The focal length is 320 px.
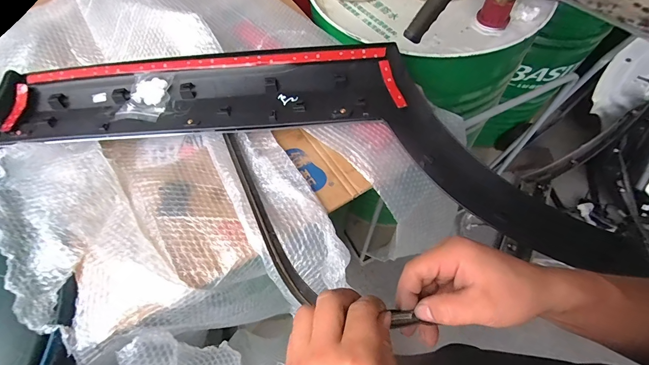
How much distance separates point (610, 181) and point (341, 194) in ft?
5.050

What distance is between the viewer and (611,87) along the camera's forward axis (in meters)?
1.295

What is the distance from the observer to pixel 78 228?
1.547 ft

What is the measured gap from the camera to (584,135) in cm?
166.3

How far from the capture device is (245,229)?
1.617ft

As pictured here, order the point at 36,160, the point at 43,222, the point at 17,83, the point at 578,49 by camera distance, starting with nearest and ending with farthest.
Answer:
the point at 43,222
the point at 36,160
the point at 17,83
the point at 578,49

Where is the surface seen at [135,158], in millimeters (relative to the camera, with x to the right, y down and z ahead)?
(-325, -41, 559)

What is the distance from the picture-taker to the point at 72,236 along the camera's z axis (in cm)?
46.4

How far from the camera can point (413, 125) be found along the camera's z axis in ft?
1.782

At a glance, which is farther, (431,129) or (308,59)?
(308,59)

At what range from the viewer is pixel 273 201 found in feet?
1.709

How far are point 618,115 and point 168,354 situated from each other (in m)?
1.903

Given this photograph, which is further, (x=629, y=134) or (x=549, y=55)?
(x=629, y=134)

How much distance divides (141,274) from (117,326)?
2.83 inches

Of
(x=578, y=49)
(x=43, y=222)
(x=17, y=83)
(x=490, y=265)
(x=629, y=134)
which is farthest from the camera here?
(x=629, y=134)

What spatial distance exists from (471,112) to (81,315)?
2.884 feet

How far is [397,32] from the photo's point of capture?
0.688m

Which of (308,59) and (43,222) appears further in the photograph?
(308,59)

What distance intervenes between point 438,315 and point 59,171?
1.876ft

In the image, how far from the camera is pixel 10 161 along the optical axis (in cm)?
50.8

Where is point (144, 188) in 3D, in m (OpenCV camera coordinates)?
(-0.286, 0.011, 0.515)

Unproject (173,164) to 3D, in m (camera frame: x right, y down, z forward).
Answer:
(-0.257, -0.031, 0.552)

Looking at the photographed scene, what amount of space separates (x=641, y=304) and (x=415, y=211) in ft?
1.049
